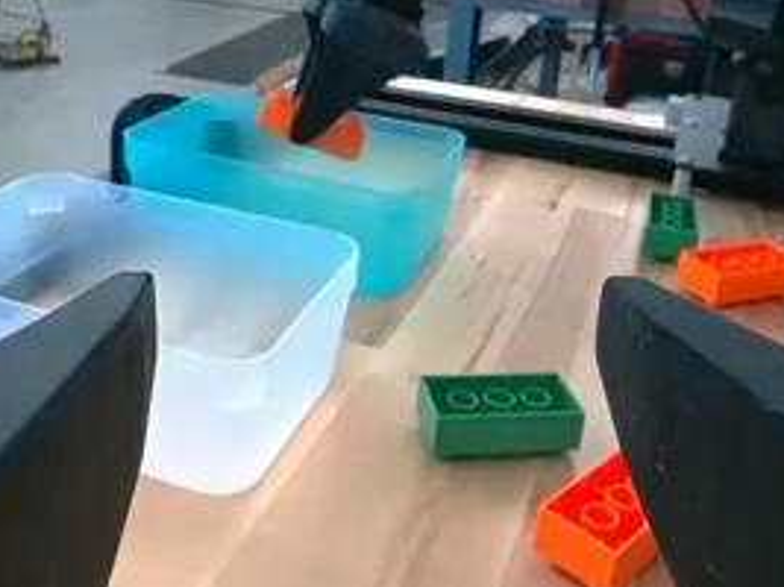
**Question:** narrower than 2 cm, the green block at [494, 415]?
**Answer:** No.

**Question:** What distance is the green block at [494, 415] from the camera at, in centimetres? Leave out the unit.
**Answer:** 39.0

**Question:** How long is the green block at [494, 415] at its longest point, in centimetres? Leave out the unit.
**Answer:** 6.7

